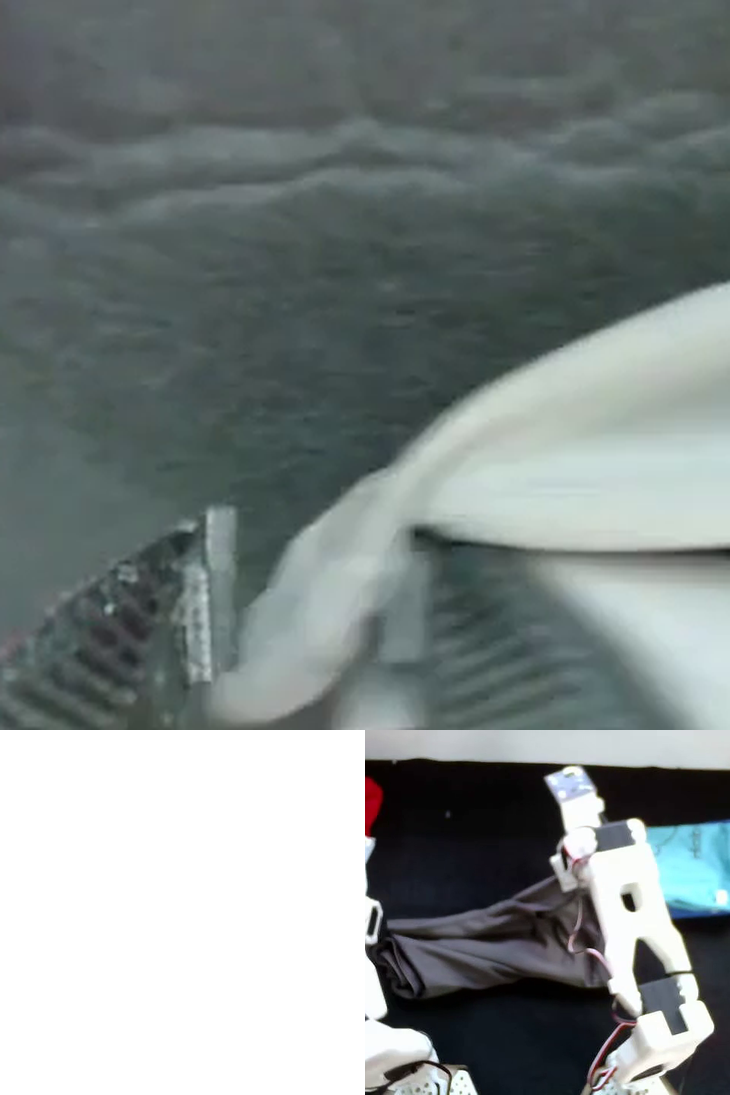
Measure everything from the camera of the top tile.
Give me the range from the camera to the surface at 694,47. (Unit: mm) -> Close to 137mm.
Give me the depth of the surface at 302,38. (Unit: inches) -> Roughly 5.5in.
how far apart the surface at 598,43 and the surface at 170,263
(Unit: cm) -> 6.5cm
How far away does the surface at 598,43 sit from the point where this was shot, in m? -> Somewhere near 0.138m.
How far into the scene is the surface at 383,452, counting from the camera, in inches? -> Close to 6.1in.
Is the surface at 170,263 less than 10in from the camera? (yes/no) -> Yes
